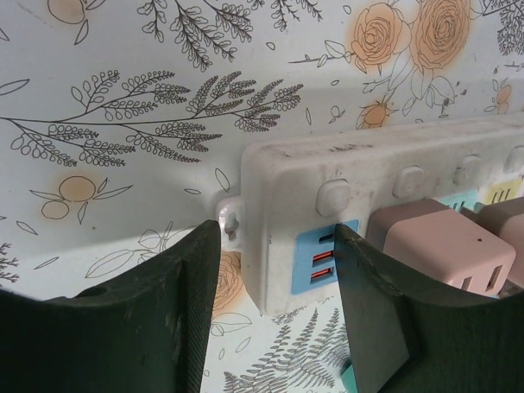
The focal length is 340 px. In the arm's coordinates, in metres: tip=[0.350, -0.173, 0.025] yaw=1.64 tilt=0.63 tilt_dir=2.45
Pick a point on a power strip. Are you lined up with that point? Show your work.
Power strip: at (309, 185)
Spot straight below the gripper: (275, 229)
Offset right in the image ≈ 0.009 m
Offset up in the image ≈ 0.024 m
Image right, in the arm's axes = (cos(yaw), sin(yaw)) = (cos(1.64), sin(1.64)) = (-0.069, 0.998)
Image up, in the arm's axes = (-sin(yaw), cos(yaw)) = (-0.998, -0.069)
Move = offset right * image right + offset up * image up = 0.009 * (-0.069, 0.998) + 0.024 * (-0.998, -0.069) = (-0.025, 0.007) m
New position = tip + move = (0.350, -0.173) + (-0.025, 0.007) = (0.325, -0.166) m
Distance to move = sqrt((-0.025)^2 + 0.007^2) = 0.026 m
Lined up (within 0.02 m)? 0.026 >= 0.02, so no
